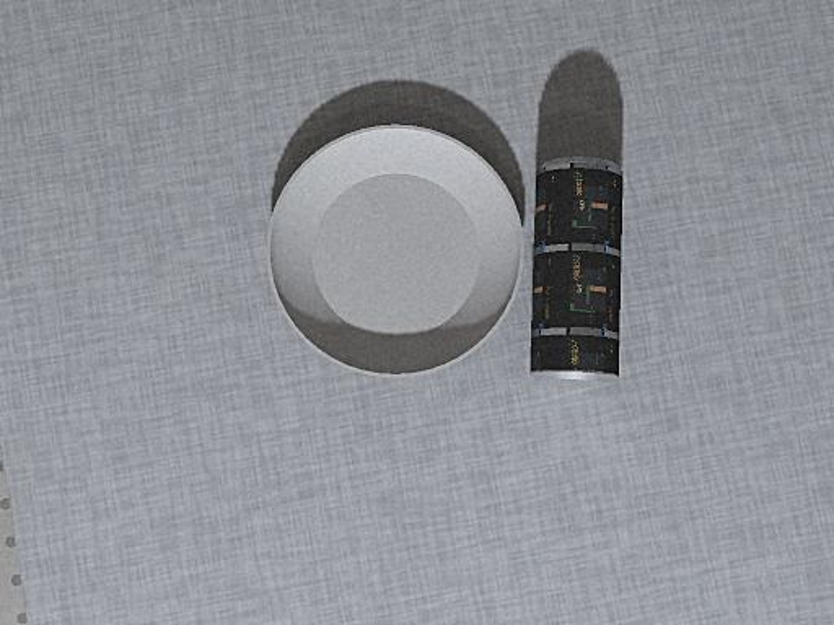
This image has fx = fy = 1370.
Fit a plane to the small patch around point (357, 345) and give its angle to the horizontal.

roughly 31°

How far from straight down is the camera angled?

roughly 8°

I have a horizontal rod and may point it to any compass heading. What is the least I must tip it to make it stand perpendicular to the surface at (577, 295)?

roughly 85°

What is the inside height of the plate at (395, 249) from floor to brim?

roughly 1.8 cm

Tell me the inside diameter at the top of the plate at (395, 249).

roughly 15.3 cm

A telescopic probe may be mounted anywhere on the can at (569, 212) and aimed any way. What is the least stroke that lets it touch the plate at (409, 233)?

roughly 0.6 cm

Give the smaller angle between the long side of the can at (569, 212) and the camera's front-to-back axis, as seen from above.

roughly 4°

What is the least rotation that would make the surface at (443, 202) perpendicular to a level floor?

roughly 90°

